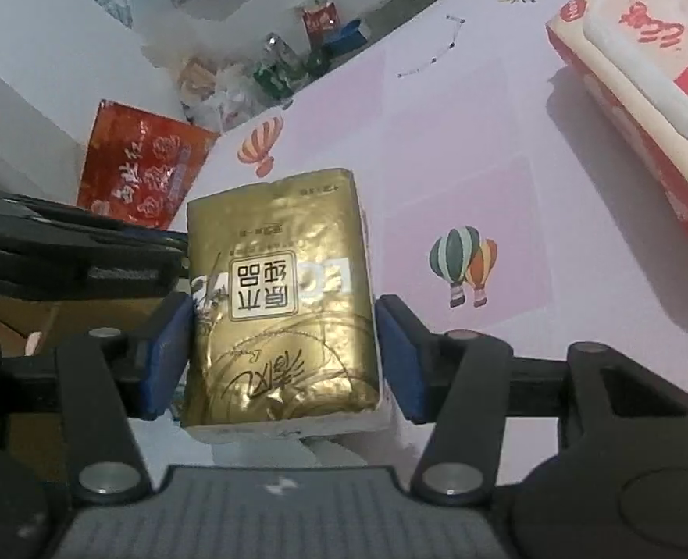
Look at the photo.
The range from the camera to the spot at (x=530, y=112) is 0.283 meters.
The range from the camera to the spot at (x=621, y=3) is 0.185 meters.
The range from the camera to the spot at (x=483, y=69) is 0.334 meters.
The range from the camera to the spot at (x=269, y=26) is 1.772 meters.
